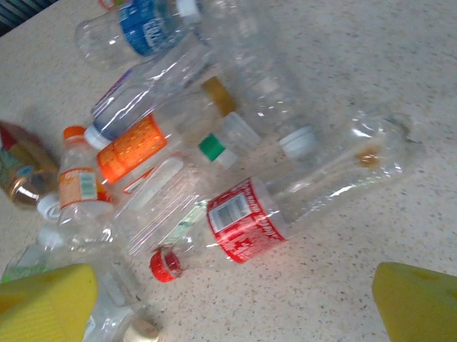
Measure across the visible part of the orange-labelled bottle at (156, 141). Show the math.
Physical size ≈ 14.6 cm
Opposite edges: (97, 165), (233, 111)
Apparent size = √((233 − 97)² + (165 − 111)²) = 146 px
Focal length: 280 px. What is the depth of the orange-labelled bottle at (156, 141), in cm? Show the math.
Distance from the camera = focal length × physical size / apparent size = 280 × 14.6 / 146 = 28.0 cm
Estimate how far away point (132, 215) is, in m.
0.267
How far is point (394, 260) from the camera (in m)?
0.221
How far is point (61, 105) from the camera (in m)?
0.426
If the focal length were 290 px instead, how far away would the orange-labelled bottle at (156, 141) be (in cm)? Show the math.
Distance from the camera = focal length × physical size / apparent size = 290 × 14.6 / 146 = 29.0 cm
